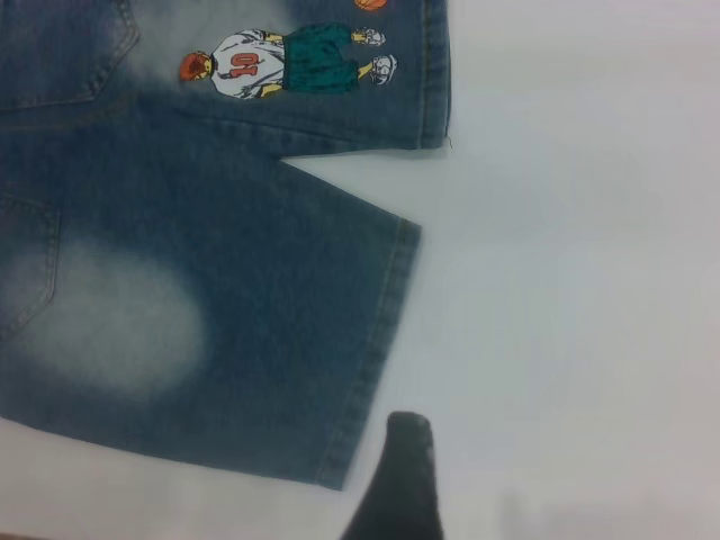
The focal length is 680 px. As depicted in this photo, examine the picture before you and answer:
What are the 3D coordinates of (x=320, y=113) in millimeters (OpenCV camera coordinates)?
(-25, -123, 514)

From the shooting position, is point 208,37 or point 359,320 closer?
point 359,320

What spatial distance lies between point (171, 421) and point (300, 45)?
0.984ft

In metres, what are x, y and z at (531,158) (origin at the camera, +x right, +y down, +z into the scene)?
(0.125, -0.083, 0.483)

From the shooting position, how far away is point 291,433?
0.447 metres

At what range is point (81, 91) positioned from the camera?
1.816 ft

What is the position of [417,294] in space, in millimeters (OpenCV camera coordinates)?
(44, 12, 465)

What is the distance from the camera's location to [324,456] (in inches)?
17.34

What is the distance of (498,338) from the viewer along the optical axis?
0.449 metres

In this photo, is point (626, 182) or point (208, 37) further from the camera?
point (208, 37)

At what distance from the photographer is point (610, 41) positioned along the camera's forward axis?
50.2cm

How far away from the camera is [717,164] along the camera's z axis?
0.464m

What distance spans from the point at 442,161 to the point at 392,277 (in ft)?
0.310

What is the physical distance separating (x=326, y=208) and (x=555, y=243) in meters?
0.159

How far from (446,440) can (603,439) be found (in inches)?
3.76

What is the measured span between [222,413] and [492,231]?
22.1cm

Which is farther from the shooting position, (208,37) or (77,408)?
(208,37)

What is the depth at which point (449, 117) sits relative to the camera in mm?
499

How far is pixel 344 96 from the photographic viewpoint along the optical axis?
1.696 feet

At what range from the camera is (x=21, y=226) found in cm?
51.2

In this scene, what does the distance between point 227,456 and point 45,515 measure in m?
0.128
